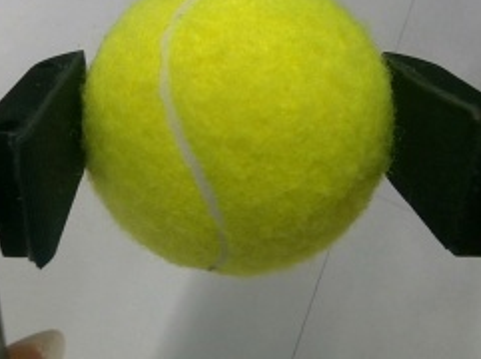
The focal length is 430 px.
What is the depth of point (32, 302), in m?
0.197
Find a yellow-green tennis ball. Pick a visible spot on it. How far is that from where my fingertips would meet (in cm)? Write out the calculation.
Where the fingertips would meet: at (222, 100), depth ≈ 10.8 cm
Yellow-green tennis ball: at (236, 96), depth ≈ 7.6 cm
Ahead = object depth - fingertip depth = 7.6 - 10.8 = -3.2 cm
Right of the fingertips ≈ 0.1 cm
Down from the fingertips ≈ 0.1 cm
Distance = √(ahead² + right² + down²) = √((-3.2)² + 0.1² + 0.1²) = 3.2 cm
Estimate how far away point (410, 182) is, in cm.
9.7
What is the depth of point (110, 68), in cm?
8.8
